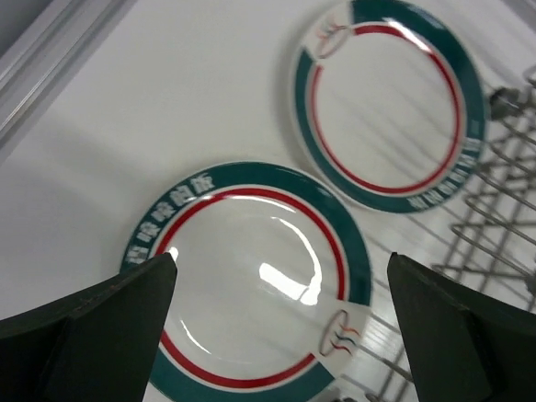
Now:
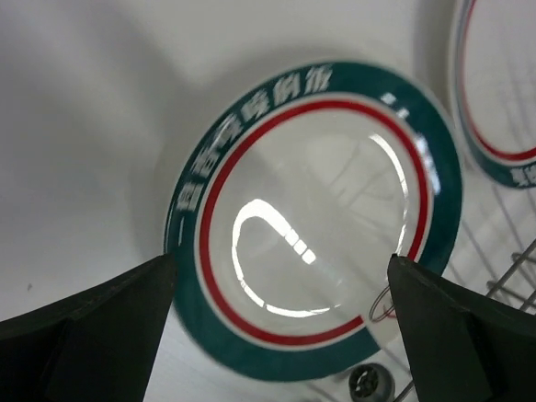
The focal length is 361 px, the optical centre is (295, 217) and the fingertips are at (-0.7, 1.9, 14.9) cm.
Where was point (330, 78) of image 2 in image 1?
[211, 180]
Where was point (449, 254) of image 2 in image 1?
[369, 281]
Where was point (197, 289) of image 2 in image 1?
[163, 358]
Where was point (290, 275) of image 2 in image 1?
[238, 330]
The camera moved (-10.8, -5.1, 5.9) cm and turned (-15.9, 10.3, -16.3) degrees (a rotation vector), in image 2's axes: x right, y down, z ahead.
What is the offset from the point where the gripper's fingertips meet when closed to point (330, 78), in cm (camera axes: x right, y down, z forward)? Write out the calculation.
In image 1: (211, 180)
Lens distortion: small
Without the rotation = (211, 180) rotated by (15.9, -10.3, 16.3) degrees = (161, 32)
Shift in x = 161 − 330 = -169 px
Pixels from centre = 161 − 295 = -134 px
Depth = (focal length × move right − pixels from centre × move ahead) ÷ shift = (361 × (-10.8) − (-134) × 5.9) ÷ (-169) = (-3898.8 − (-790.6)) ÷ (-169) = -3108.2 ÷ (-169) = 18.4 cm
Right of the camera = (x − centre x) × depth ÷ focal length = (330 − 295) × 18.4 ÷ 361 = 1.8 cm
Down from the camera = (y − centre y) × depth ÷ focal length = (78 − 217) × 18.4 ÷ 361 = -7.1 cm
From the fingertips = (right, down, depth) − fingertips = (1.8, -7.1, 18.4) − (-0.7, 1.9, 14.9) = (2.5, -9.0, 3.5) cm
Is that point where the fingertips would close? no
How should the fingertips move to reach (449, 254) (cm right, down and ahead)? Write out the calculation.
In image 1: (369, 281)
Lens distortion: small
Without the rotation = (369, 281) rotated by (15.9, -10.3, 16.3) degrees = (297, 189)
Shift in x = 297 − 449 = -152 px
Pixels from centre = 297 − 295 = 2 px
Depth = (focal length × move right − pixels from centre × move ahead) ÷ shift = (361 × (-10.8) − 2 × 5.9) ÷ (-152) = (-3898.8 − 11.8) ÷ (-152) = -3910.6 ÷ (-152) = 25.7 cm
Right of the camera = (x − centre x) × depth ÷ focal length = (449 − 295) × 25.7 ÷ 361 = 11.0 cm
Down from the camera = (y − centre y) × depth ÷ focal length = (254 − 217) × 25.7 ÷ 361 = 2.6 cm
From the fingertips = (right, down, depth) − fingertips = (11.0, 2.6, 25.7) − (-0.7, 1.9, 14.9) = (11.7, 0.7, 10.8) cm
Is that point where the fingertips would close? no
